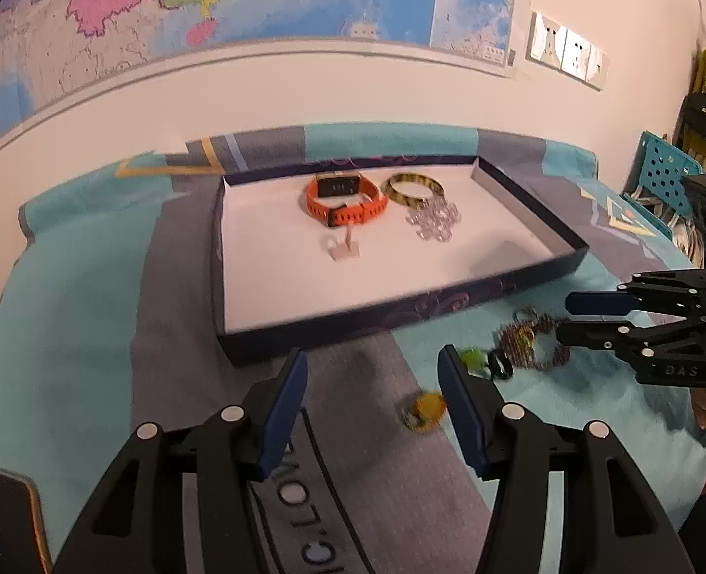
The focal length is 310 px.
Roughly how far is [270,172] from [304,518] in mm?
275

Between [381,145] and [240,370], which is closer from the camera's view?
[240,370]

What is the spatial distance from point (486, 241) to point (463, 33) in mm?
298

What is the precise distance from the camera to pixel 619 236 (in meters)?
0.288

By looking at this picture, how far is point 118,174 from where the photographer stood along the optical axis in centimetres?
26.7

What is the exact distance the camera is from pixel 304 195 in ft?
0.933

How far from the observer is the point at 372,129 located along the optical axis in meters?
0.346

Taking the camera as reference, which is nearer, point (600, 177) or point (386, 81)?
point (386, 81)

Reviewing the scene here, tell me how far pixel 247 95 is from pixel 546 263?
346 millimetres

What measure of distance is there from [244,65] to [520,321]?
36.7cm

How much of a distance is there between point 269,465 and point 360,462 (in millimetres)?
75

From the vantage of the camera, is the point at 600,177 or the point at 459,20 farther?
the point at 600,177

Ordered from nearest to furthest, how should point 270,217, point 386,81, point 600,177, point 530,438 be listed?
point 530,438 → point 270,217 → point 386,81 → point 600,177

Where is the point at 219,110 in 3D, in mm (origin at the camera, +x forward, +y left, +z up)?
(285, 157, 200)

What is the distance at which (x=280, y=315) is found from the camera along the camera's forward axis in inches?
7.33

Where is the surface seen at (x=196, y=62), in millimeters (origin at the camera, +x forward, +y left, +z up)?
(235, 177, 241)

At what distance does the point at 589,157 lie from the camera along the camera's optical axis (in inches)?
18.34

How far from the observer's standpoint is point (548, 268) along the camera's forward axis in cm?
20.2

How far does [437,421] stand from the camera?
14.1 centimetres

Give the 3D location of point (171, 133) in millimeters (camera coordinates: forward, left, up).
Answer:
(280, 217, 177)

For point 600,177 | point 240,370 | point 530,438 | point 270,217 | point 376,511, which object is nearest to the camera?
point 530,438

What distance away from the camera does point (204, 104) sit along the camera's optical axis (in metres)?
0.273

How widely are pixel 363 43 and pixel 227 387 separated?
36.8cm
